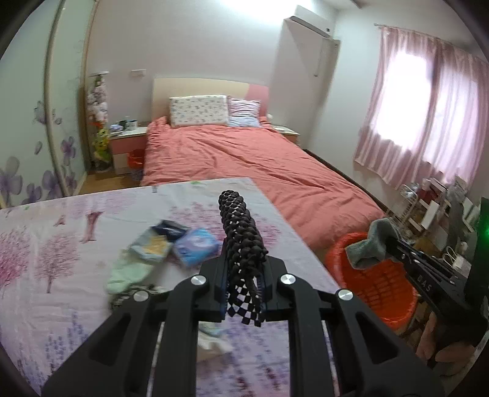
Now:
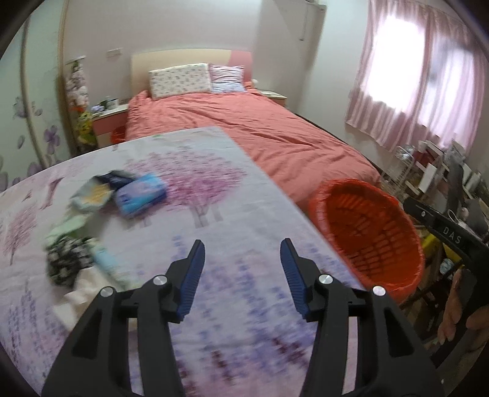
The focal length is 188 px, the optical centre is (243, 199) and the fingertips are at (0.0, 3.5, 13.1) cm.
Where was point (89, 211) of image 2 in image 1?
[152, 261]
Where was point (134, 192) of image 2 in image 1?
[192, 246]
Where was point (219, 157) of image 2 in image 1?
[256, 213]
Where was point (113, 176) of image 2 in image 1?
[168, 227]
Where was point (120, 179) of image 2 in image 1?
[175, 231]
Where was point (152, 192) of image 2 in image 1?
[207, 247]
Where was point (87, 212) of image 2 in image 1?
[151, 262]
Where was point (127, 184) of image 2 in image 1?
[183, 237]
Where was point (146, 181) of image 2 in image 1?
[200, 236]
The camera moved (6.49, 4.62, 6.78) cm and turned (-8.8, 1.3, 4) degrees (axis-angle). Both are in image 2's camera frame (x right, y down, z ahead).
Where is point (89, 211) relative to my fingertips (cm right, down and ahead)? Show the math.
Match in image 1: (152, 261)
Lens distortion: too large to triangulate
Estimated depth ~ 17.8 cm
Right of the camera ~ -19.6 cm
Down from the camera ~ 1.5 cm
Offset = (right, down, depth) - fingertips = (-19.6, 1.5, 17.8) - (0.0, 3.5, 13.1) = (-19.6, -2.0, 4.7) cm
Between the fingers? no
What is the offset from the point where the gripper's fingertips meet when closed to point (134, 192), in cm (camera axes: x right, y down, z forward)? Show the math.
Match in image 1: (192, 246)
Lens distortion: too large to triangulate
Estimated depth ~ 22.6 cm
Right of the camera ~ -15.0 cm
Down from the camera ~ -0.9 cm
Offset = (right, down, depth) - fingertips = (-15.0, -0.9, 22.6) - (0.0, 3.5, 13.1) = (-15.0, -4.4, 9.5) cm
Between the fingers? no
